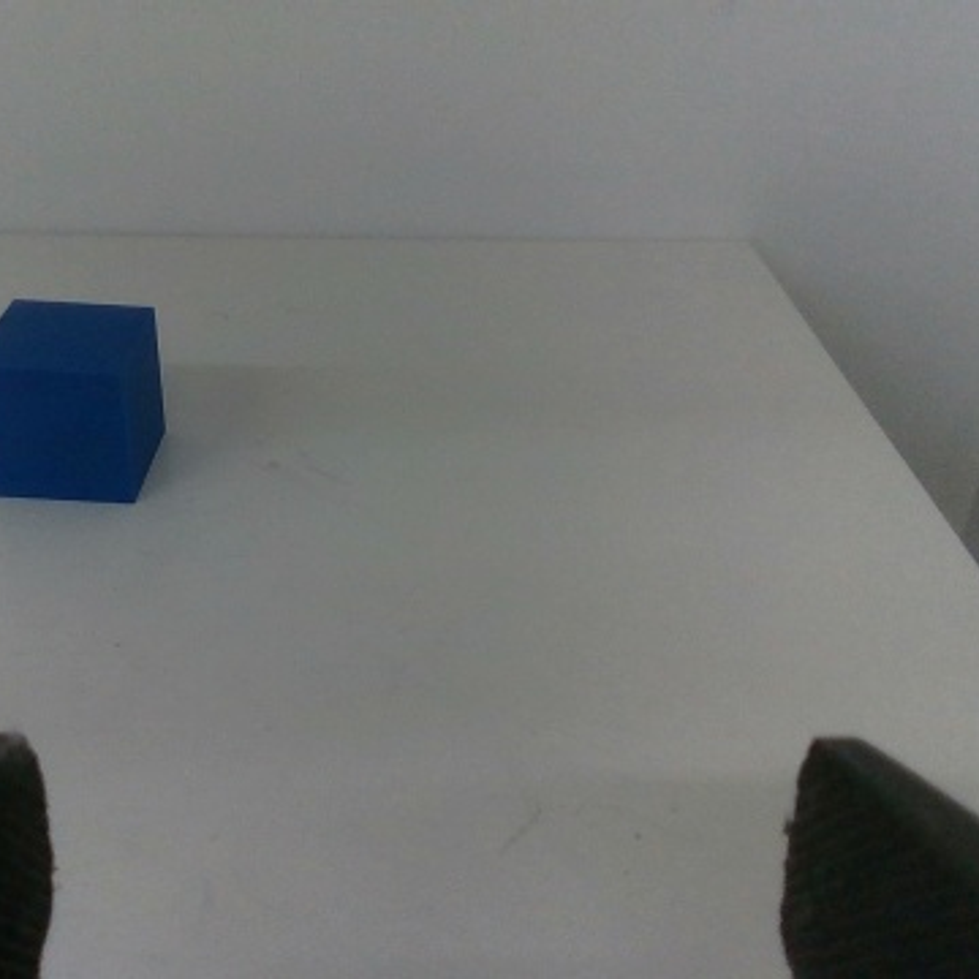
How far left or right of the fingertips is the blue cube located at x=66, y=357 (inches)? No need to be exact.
My estimate is 4in left.
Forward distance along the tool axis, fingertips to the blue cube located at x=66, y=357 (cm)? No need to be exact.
Still 29cm.
